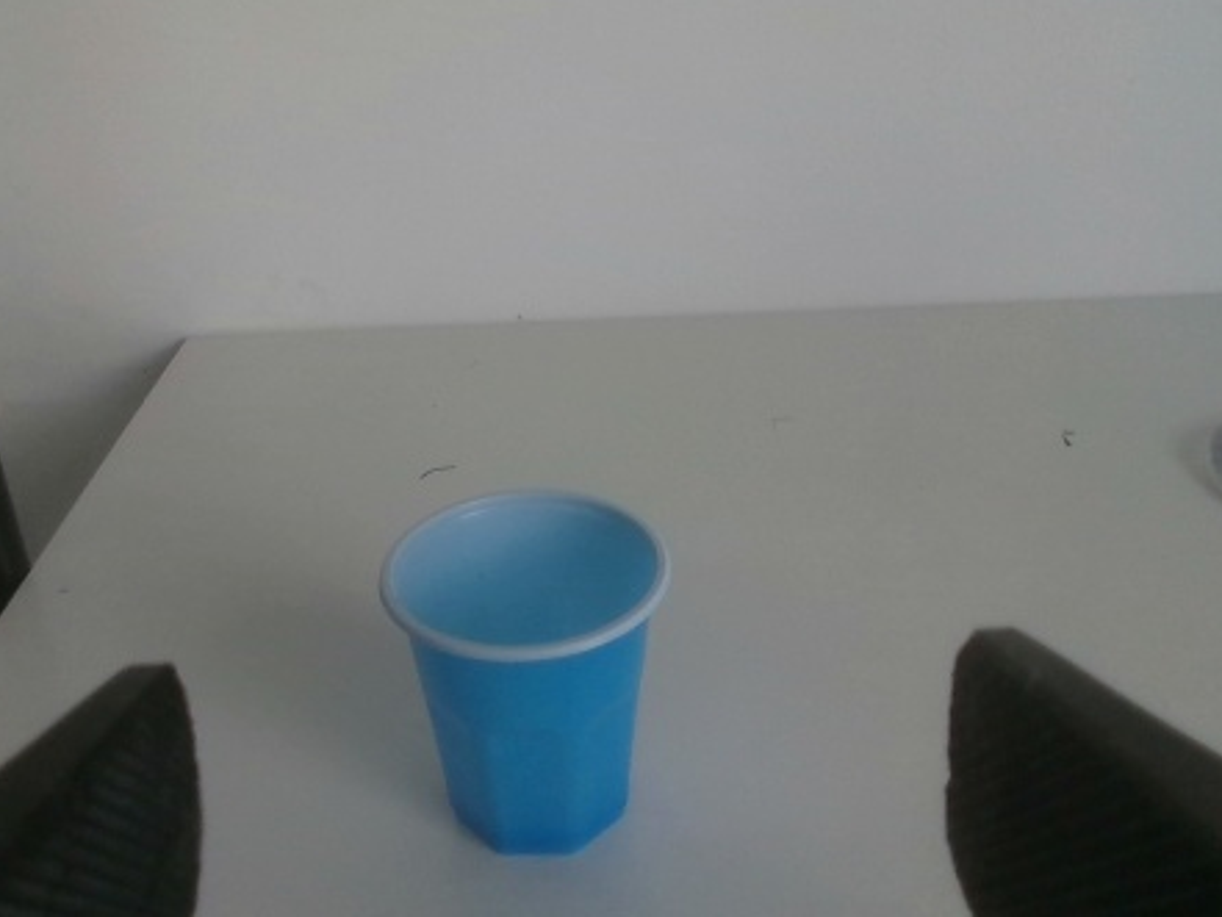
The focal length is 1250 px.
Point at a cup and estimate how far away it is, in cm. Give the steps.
Position in the image: (525, 580)
Opposite edges: (476, 833), (540, 493)
Span in the image = √((540 − 476)² + (833 − 493)²) = 346 px
True span ≈ 9.1 cm
Distance = focal length × true span / span in the image = 1250 × 9.1 / 346 = 32.9 cm
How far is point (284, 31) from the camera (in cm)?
58.9
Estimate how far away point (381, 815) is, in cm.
34.2
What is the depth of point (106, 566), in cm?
46.6
